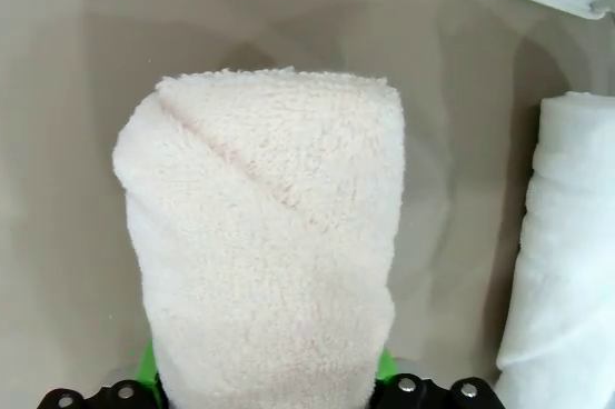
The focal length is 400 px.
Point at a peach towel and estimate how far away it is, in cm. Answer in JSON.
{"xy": [259, 269], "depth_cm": 8.7}
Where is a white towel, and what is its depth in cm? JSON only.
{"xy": [565, 292], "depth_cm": 15.0}
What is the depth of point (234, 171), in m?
0.08
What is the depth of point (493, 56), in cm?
15.9
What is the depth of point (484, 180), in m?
0.18
